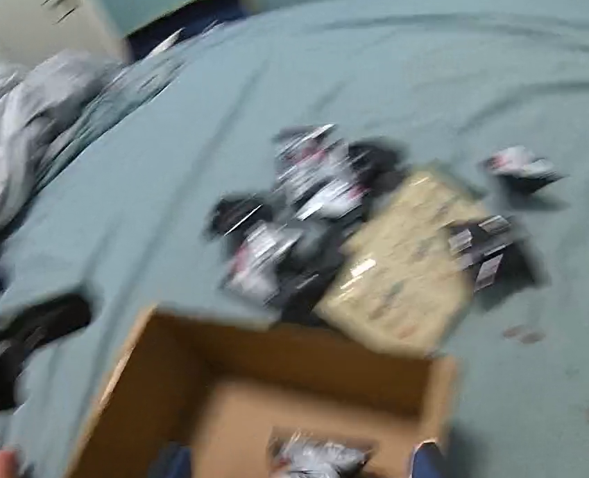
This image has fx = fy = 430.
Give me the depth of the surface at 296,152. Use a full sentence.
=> In this image, the depth of the surface at 296,152 is roughly 15.5 inches.
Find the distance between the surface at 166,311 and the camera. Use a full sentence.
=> The camera sees the surface at 166,311 at a depth of 9.6 inches.
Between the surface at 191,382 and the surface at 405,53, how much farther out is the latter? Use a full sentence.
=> The distance from the camera to the surface at 405,53 minus the distance to the surface at 191,382 comes out to 11.3 inches.
